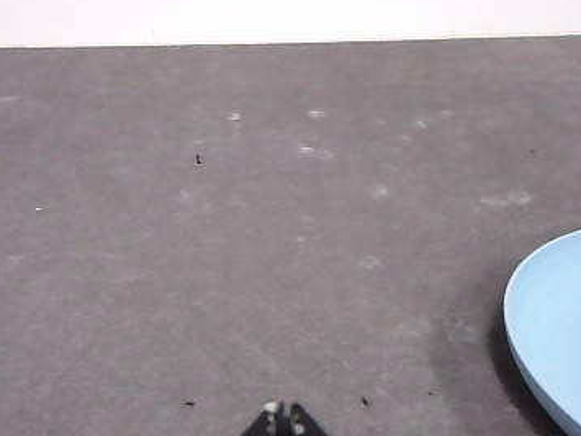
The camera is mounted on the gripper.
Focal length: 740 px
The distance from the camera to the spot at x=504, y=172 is 51.1 centimetres.
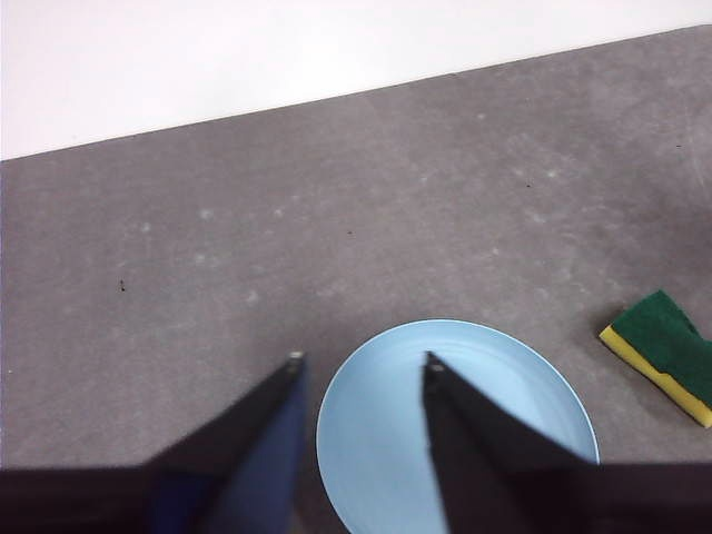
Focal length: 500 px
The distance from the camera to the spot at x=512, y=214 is 58.1 centimetres.
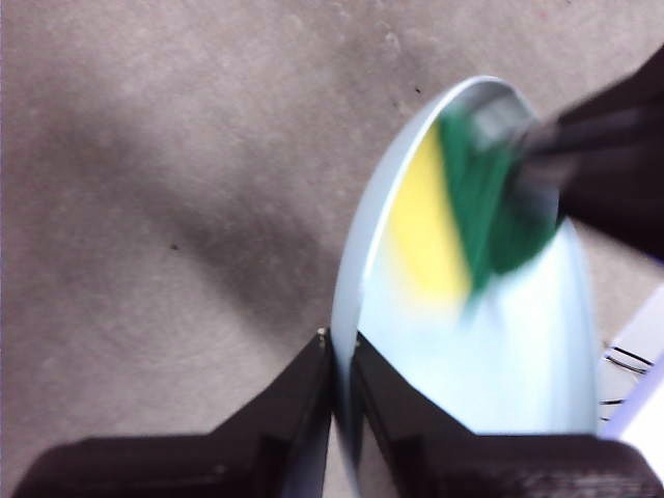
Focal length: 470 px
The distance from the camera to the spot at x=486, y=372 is 19.3 centimetres.
